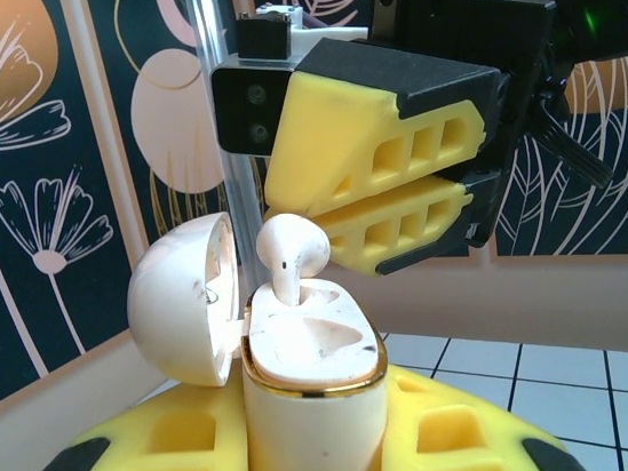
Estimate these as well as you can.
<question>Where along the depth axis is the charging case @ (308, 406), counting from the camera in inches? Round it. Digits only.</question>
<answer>2</answer>
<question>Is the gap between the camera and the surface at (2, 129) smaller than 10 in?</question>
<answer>no</answer>
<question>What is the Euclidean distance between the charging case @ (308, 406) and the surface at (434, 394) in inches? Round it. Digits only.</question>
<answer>1</answer>
